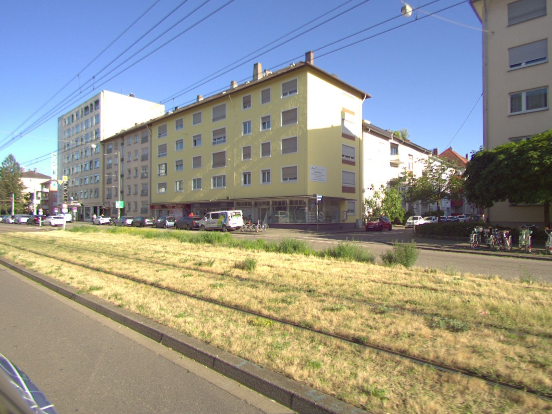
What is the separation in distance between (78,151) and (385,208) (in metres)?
66.6

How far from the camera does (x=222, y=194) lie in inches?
1640

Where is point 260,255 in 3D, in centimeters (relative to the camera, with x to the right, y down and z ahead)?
(-51, 156, 1137)

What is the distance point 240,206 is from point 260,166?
587cm

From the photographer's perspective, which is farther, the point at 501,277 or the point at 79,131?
the point at 79,131

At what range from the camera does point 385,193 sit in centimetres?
4288

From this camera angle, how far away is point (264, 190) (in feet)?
120

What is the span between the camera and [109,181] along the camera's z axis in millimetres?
65731

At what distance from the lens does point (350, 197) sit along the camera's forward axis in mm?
37958

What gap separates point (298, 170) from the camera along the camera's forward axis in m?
33.2

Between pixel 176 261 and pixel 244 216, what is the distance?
29.1 m

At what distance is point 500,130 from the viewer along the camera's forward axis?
843 inches

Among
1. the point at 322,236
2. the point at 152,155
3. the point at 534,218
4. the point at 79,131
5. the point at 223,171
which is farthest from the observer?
the point at 79,131

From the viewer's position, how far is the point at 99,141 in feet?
223

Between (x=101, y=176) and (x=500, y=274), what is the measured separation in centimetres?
7081

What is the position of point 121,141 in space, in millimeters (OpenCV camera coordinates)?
(-27248, -11242, 62287)

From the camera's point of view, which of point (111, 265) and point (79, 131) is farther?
point (79, 131)

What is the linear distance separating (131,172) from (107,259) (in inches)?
2054

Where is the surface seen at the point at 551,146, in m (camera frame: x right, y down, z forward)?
(11.88, -2.54, 14.31)

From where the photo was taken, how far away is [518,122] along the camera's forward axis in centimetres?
2078

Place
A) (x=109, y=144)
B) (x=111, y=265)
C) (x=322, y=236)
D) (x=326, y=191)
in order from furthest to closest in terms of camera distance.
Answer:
(x=109, y=144) → (x=326, y=191) → (x=322, y=236) → (x=111, y=265)

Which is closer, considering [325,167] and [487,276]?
[487,276]

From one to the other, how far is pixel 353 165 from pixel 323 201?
6.90 meters
